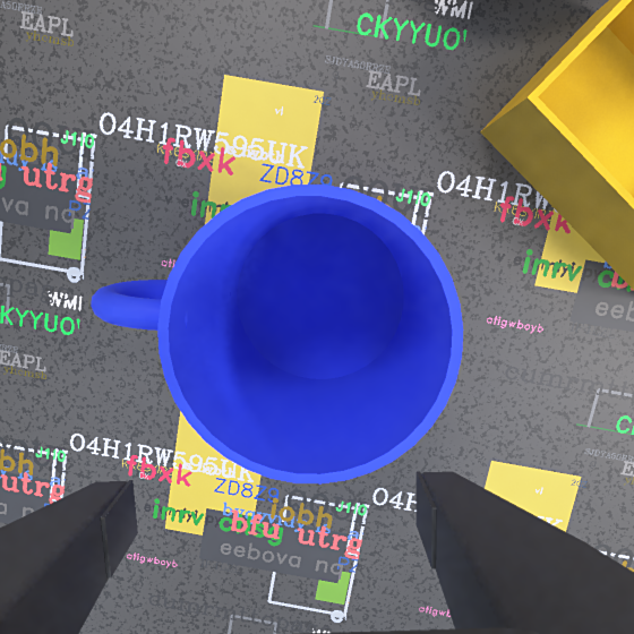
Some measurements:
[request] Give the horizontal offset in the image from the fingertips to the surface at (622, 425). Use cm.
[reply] 16 right
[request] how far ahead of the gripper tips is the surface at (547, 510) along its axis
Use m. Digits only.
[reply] 0.12
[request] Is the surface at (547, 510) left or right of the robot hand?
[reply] right
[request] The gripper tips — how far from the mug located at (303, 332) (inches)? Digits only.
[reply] 5
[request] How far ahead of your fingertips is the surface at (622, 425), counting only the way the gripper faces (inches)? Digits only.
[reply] 5
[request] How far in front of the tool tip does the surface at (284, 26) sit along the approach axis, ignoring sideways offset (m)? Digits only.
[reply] 0.13
